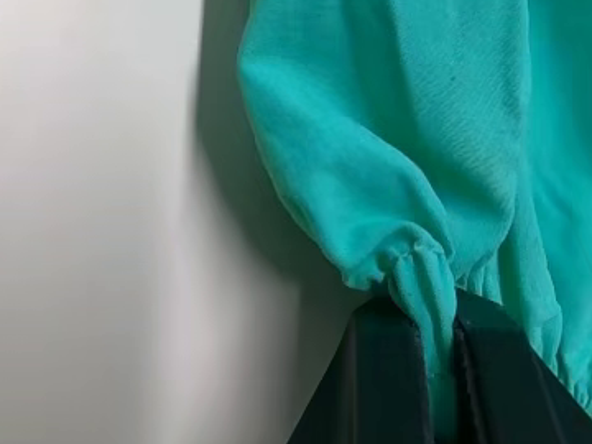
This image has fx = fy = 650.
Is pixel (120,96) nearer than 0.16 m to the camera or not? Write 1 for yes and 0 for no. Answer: 1
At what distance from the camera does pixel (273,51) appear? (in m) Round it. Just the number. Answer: 0.09
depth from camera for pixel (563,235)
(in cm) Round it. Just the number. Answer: 11
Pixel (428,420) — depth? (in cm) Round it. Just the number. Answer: 6
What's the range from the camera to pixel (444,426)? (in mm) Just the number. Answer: 75
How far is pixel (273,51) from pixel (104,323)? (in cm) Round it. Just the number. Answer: 4
